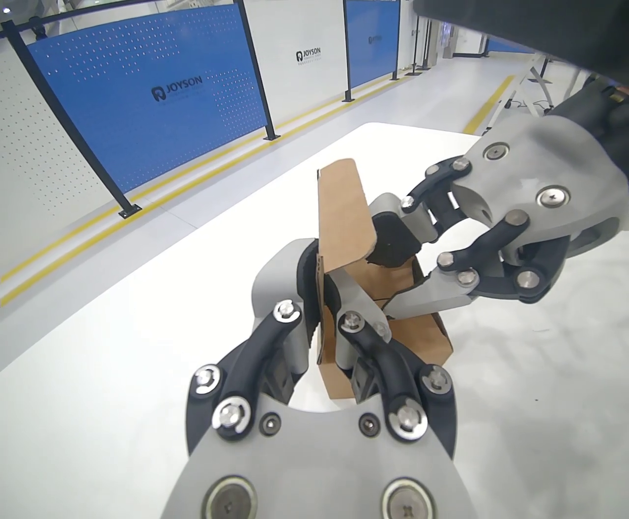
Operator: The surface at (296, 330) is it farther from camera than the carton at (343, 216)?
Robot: no
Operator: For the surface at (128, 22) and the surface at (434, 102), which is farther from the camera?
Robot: the surface at (434, 102)
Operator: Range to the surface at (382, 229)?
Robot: 15.2 cm
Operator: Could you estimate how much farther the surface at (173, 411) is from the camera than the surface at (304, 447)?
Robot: 14.3 cm
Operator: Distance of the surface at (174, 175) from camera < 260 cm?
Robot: yes
